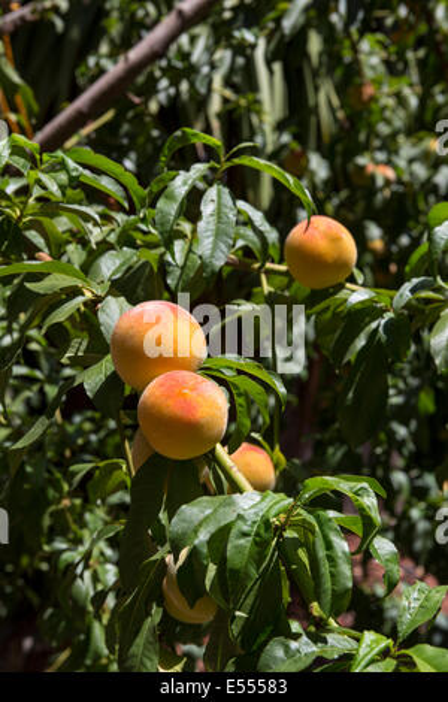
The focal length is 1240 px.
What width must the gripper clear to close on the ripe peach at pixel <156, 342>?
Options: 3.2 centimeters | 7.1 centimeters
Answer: 7.1 centimeters
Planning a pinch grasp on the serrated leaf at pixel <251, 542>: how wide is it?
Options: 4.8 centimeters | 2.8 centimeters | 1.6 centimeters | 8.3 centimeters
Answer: 2.8 centimeters
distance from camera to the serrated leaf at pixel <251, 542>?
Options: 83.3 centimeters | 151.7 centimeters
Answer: 83.3 centimeters
